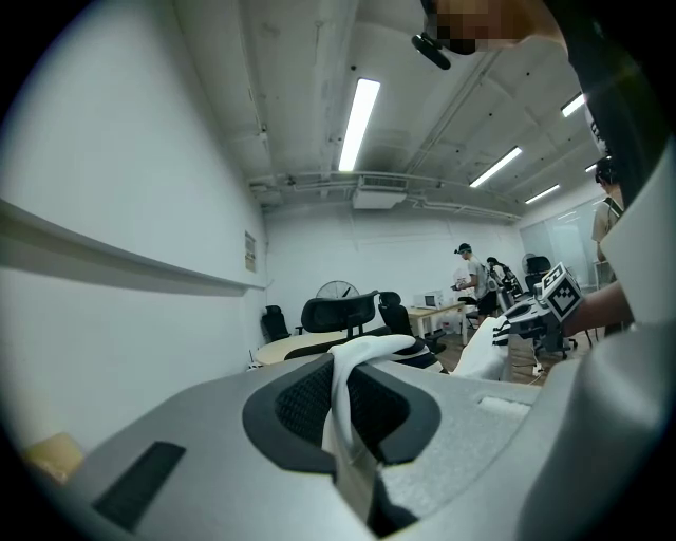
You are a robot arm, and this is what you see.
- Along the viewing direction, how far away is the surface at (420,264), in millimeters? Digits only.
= 3398
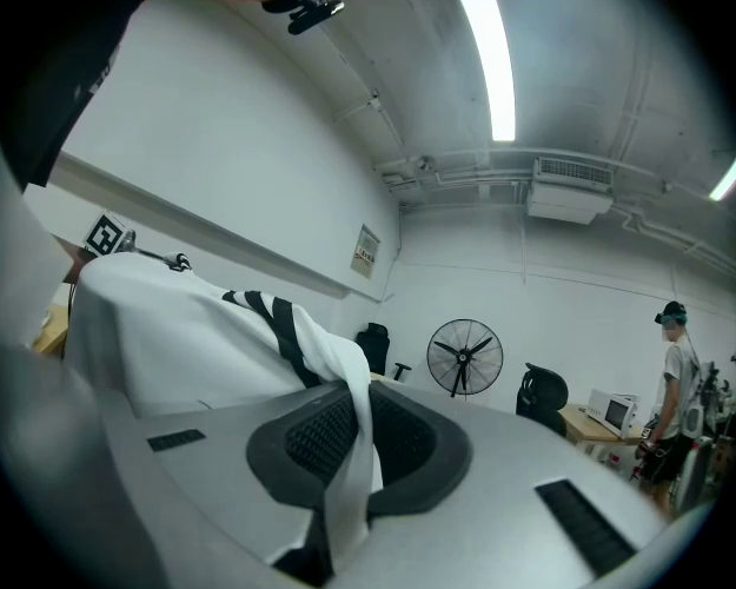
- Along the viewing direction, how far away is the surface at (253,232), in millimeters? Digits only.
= 1056
